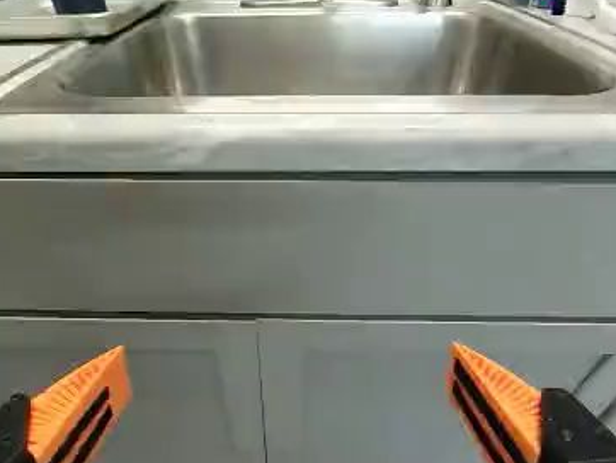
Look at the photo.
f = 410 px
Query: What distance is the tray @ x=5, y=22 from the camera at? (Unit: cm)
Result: 50 centimeters.
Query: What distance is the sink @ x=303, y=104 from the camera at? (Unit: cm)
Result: 33 centimeters.
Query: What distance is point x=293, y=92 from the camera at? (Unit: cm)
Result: 74 centimeters.
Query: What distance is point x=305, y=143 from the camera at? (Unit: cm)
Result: 30 centimeters.
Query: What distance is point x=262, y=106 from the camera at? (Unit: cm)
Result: 33 centimeters.
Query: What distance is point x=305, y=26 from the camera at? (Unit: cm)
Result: 69 centimeters.
